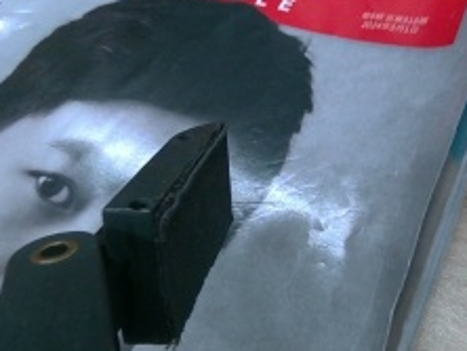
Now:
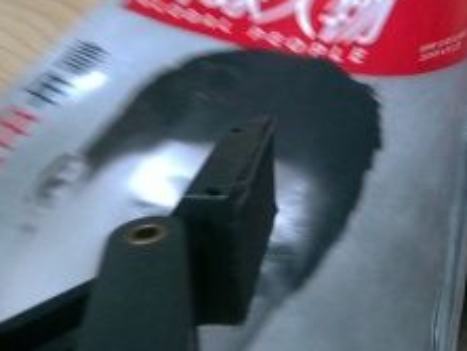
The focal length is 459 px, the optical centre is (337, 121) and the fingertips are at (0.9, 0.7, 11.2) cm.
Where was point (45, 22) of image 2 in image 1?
out of view
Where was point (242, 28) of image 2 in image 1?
out of view
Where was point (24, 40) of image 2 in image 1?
out of view
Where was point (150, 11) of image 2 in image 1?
out of view
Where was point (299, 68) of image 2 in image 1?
[220, 16]
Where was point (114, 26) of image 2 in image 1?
out of view
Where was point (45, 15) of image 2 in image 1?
out of view
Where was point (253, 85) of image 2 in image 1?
[167, 35]
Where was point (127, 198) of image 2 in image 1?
[17, 169]
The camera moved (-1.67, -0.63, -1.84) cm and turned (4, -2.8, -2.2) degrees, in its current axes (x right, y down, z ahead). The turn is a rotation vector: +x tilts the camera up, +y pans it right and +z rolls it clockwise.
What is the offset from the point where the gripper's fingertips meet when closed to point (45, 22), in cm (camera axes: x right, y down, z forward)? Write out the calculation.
In image 1: out of view, so can't triangulate
Depth ≈ 23.0 cm
Right of the camera ≈ -14.8 cm
Down from the camera ≈ -5.0 cm
From the fingertips = (right, down, depth) - fingertips = (-14.8, -5.0, 23.0) - (0.9, 0.7, 11.2) = (-15.7, -5.7, 11.8) cm
Would the fingertips close on that exact spot? no
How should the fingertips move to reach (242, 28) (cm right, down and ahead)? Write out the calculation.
In image 1: out of view, so can't triangulate
Depth ≈ 19.8 cm
Right of the camera = (x - centre x) · depth / focal length = (242 - 337) · 19.8 / 459 = -4.1 cm
Down from the camera = (y - centre y) · depth / focal length = (28 - 121) · 19.8 / 459 = -4.0 cm
From the fingertips = (right, down, depth) - fingertips = (-4.1, -4.0, 19.8) - (0.9, 0.7, 11.2) = (-5.0, -4.7, 8.6) cm
Would the fingertips close on that exact spot? no
